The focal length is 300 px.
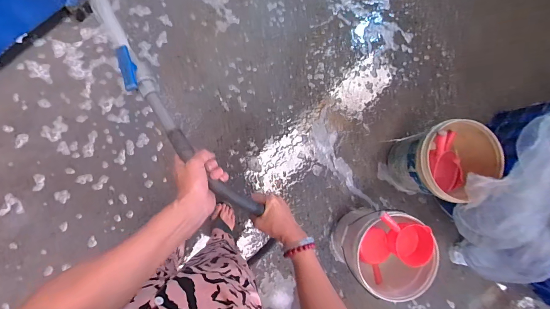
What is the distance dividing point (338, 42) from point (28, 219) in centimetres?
154.3

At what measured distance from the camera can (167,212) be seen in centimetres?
40.4

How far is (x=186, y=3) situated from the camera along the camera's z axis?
1361mm

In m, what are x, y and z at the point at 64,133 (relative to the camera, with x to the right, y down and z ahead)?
(-0.890, -0.090, 1.272)

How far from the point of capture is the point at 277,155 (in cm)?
139.5

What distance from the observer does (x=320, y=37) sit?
1423 mm

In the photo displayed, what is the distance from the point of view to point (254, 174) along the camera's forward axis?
136.2cm

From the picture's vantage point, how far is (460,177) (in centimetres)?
118.3

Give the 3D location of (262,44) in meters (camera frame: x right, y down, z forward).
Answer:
(-0.059, -0.513, 1.407)

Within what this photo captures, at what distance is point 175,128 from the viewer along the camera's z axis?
487mm

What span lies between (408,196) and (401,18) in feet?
2.869

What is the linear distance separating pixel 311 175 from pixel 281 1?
824 mm

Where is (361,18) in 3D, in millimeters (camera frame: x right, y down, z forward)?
(416, -655, 1456)

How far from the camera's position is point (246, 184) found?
1356 mm

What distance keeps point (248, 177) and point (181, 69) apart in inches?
22.24

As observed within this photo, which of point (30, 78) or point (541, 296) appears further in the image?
point (541, 296)

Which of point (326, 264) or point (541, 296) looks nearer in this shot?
point (326, 264)

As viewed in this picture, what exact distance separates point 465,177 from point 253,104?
0.916 metres

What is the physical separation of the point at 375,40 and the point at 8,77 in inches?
64.20

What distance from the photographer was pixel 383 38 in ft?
4.852
